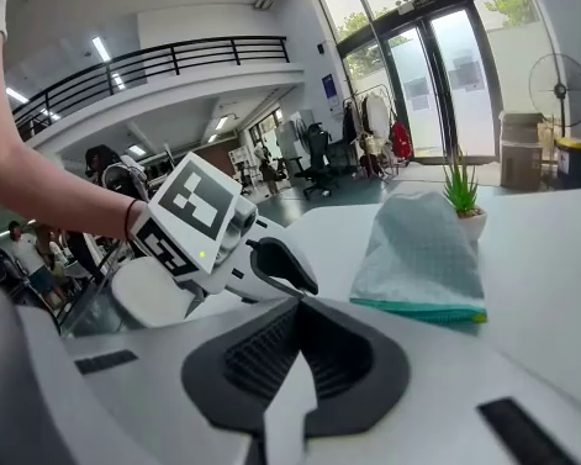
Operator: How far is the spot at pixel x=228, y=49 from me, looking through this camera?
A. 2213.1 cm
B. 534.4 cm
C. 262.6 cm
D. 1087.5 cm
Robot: C. 262.6 cm
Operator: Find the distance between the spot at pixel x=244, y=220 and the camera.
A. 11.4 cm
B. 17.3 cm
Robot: B. 17.3 cm
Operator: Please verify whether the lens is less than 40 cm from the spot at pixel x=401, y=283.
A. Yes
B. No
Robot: A. Yes
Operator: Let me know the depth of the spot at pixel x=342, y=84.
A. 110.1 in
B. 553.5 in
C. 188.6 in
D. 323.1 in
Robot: A. 110.1 in
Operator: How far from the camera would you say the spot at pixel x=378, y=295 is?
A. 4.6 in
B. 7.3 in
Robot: B. 7.3 in
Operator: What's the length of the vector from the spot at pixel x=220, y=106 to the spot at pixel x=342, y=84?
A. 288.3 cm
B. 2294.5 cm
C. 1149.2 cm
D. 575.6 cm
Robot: A. 288.3 cm
